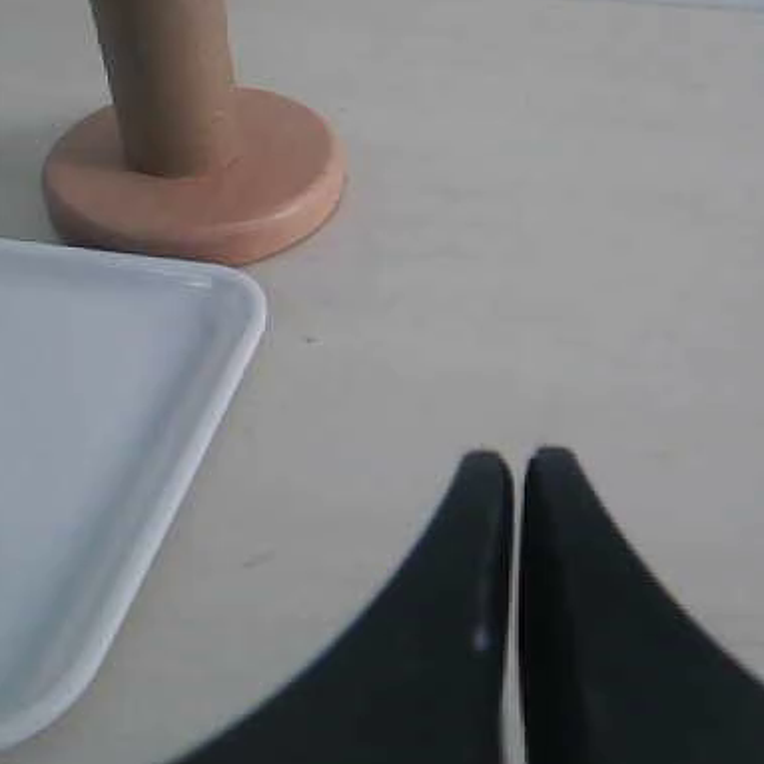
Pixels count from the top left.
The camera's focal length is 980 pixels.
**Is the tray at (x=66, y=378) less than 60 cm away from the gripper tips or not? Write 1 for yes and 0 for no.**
1

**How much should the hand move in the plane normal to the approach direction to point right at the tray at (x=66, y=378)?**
16.1 cm to the left, 9.1 cm down

